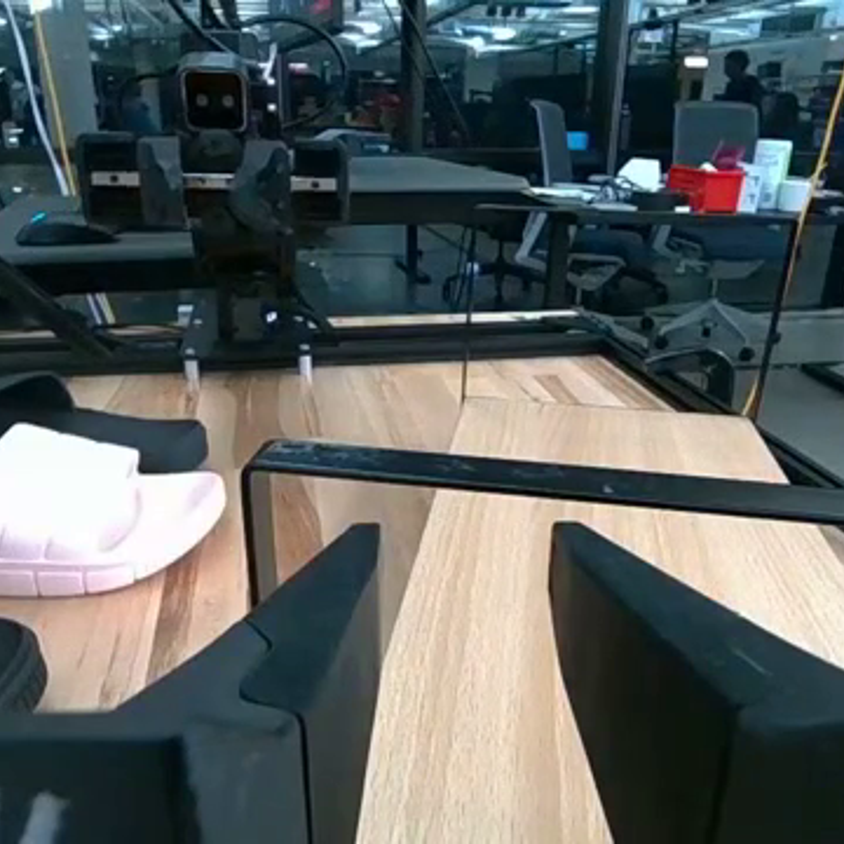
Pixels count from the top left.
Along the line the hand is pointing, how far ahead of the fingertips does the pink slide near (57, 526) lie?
That'd be 9.7 in.
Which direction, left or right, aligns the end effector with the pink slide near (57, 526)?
Confirmed: left.
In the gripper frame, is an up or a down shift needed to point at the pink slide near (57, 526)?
It's down in the gripper's frame.
